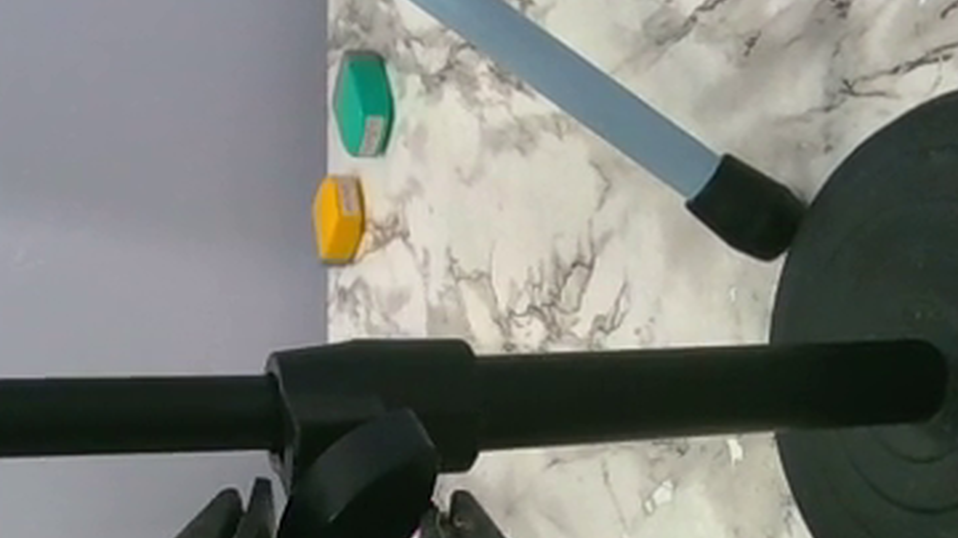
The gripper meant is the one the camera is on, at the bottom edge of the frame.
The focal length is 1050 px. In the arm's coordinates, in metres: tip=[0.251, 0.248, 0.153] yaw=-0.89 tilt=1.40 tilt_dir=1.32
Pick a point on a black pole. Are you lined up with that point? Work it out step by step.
Black pole: at (560, 398)
Spot straight below the gripper: (353, 514)
Gap right in the picture: about -0.008 m, after correcting for the viewing angle (in raw pixels, the point is right of the landing spot)
Gap up in the picture: about 0.017 m
Picture right, in the arm's axes = (cos(yaw), sin(yaw)) = (cos(-0.89), sin(-0.89)) = (0.629, -0.777)
Picture up, in the arm's axes = (-sin(yaw), cos(yaw)) = (0.777, 0.629)
Move = gap right * picture right + gap up * picture up = -0.008 * (0.629, -0.777) + 0.017 * (0.777, 0.629) = (0.008, 0.017) m
Goal = tip + move = (0.251, 0.248) + (0.008, 0.017) = (0.259, 0.265) m
Distance to move = sqrt(0.008^2 + 0.017^2) = 0.019 m
Lined up (within 0.02 m)? 0.019 < 0.02, so yes
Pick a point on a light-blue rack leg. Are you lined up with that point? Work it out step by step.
Light-blue rack leg: at (738, 198)
Spot straight below the gripper: (353, 514)
Gap right in the picture: about -0.075 m, after correcting for the viewing angle (in raw pixels, the point is right of the landing spot)
Gap up in the picture: about 0.067 m
Picture right, in the arm's axes = (cos(yaw), sin(yaw)) = (cos(-0.89), sin(-0.89)) = (0.629, -0.777)
Picture up, in the arm's axes = (-sin(yaw), cos(yaw)) = (0.777, 0.629)
Move = gap right * picture right + gap up * picture up = -0.075 * (0.629, -0.777) + 0.067 * (0.777, 0.629) = (0.005, 0.100) m
Goal = tip + move = (0.251, 0.248) + (0.005, 0.100) = (0.256, 0.348) m
Distance to move = sqrt(0.005^2 + 0.100^2) = 0.100 m
Lined up (within 0.02 m)? 0.100 >= 0.02, so no
